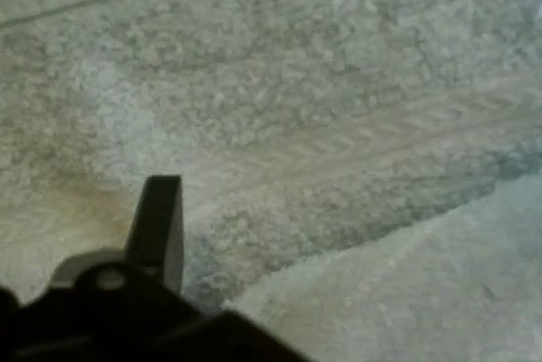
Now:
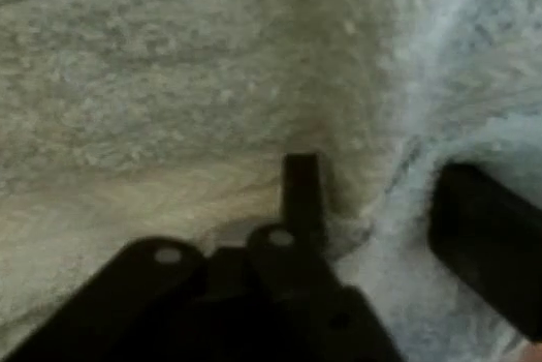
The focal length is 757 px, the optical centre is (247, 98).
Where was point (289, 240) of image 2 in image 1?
on the gripper
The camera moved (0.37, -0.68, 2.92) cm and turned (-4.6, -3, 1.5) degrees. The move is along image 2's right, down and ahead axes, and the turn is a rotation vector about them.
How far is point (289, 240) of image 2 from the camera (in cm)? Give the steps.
Match in image 1: it moves with the camera, so can't triangulate
Estimated depth ≈ 12.7 cm
